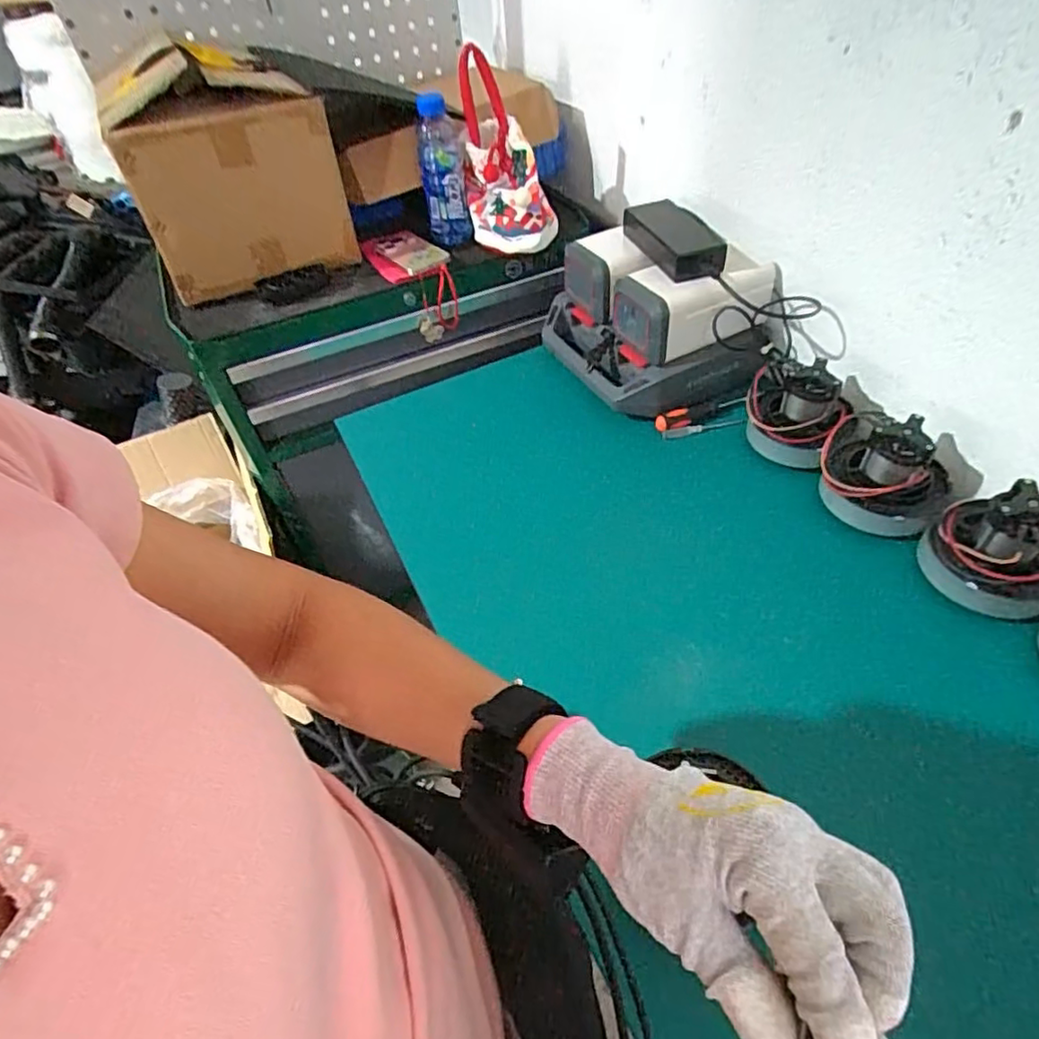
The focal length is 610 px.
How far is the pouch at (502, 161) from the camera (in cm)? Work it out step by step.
Edge pixels: (471, 41), (511, 254)
Physical size ≈ 32.5 cm
Size in pixels = √((511 − 471)² + (254 − 41)²) = 217 px
Depth = focal length × physical size / size in pixels = 610 × 32.5 / 217 = 91.4 cm
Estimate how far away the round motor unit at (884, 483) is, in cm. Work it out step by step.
Edge pixels: (818, 483), (950, 484)
Physical size ≈ 14.8 cm
Size in pixels = √((950 − 818)² + (484 − 483)²) = 132 px
Depth = focal length × physical size / size in pixels = 610 × 14.8 / 132 = 68.4 cm
